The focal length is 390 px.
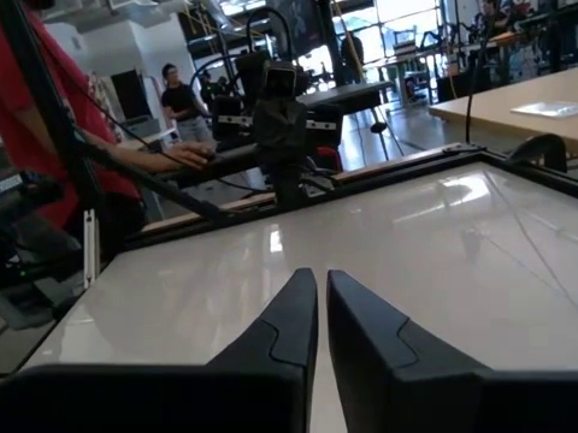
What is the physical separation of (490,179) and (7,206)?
83.4cm

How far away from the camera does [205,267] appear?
0.605 meters

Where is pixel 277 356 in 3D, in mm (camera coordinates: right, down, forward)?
(-2, 22, 60)

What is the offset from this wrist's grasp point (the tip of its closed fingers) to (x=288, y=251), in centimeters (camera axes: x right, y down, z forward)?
(-0.9, 3.4, 47.6)

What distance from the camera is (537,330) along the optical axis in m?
0.318

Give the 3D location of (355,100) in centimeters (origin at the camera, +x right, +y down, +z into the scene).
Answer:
(20.1, -35.1, 118.5)

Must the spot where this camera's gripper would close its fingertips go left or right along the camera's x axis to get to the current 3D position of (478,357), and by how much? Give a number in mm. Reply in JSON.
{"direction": "right", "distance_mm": 140}

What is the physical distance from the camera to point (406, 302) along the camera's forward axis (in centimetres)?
39.7

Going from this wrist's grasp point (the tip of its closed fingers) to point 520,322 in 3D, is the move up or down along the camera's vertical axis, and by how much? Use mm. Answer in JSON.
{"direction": "down", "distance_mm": 71}

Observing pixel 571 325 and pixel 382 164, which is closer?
pixel 571 325

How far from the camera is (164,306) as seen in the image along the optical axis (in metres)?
0.519

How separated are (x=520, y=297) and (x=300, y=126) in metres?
0.345

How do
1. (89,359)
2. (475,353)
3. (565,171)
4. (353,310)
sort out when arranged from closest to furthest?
(353,310) < (475,353) < (89,359) < (565,171)

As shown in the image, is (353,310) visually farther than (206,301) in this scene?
No

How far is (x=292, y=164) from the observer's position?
0.730 meters

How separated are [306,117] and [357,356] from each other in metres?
0.518

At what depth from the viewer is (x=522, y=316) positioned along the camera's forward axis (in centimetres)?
33.7

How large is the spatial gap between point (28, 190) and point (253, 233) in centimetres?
41.0

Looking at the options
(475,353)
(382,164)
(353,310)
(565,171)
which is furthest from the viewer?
(382,164)

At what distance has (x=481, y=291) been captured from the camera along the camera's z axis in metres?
0.384

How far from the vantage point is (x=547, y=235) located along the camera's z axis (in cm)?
44.9

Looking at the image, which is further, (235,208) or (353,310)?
(235,208)

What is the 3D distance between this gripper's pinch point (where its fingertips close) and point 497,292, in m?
0.332

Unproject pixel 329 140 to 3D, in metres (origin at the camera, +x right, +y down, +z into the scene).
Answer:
(0.061, -0.116, 0.595)

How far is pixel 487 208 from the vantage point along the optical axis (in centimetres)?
54.9

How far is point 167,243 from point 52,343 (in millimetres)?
299

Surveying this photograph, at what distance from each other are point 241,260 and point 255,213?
6.70 inches
